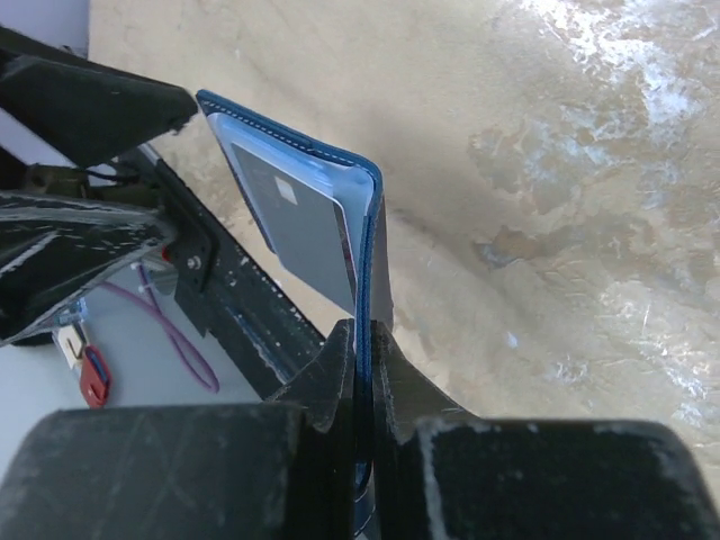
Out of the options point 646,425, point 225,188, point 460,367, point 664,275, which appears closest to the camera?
point 646,425

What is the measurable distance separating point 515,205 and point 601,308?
6.5 centimetres

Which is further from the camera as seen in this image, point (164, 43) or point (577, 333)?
point (164, 43)

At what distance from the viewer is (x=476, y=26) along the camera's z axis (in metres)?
0.220

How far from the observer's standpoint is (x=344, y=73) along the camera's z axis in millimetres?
280

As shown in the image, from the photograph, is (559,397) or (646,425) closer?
(646,425)

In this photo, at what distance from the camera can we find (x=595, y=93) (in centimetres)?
19.2

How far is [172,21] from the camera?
1.288ft

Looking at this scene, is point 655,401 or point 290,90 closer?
point 655,401

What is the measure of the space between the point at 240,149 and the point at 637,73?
16.4 centimetres

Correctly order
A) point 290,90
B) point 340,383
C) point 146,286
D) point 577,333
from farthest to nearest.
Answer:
1. point 146,286
2. point 290,90
3. point 577,333
4. point 340,383

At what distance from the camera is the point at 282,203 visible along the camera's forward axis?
0.555 ft

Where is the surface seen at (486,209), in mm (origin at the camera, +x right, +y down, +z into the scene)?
(63, -36, 237)

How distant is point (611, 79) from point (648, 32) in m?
0.020

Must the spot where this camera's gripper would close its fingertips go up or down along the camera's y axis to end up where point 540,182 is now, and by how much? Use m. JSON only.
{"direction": "up", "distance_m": 0.064}

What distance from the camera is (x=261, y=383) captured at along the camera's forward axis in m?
0.407

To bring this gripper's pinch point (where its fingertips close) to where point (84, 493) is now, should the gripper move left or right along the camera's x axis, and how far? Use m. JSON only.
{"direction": "left", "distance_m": 0.018}

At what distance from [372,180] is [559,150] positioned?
12.1cm

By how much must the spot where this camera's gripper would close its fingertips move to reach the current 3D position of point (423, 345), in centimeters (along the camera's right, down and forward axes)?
(3.7, 2.6, 13.6)

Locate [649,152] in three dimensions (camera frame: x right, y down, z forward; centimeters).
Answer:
(11.8, -5.2, 18.4)

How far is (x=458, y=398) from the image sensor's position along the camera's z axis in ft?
0.903

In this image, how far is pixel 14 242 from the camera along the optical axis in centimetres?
14.8

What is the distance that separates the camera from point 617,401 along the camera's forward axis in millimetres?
214

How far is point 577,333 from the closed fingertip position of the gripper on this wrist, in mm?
127

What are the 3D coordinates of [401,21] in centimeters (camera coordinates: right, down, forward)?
(1.8, -14.3, 24.6)

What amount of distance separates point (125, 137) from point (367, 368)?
18.3cm

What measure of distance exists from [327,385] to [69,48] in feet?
2.261
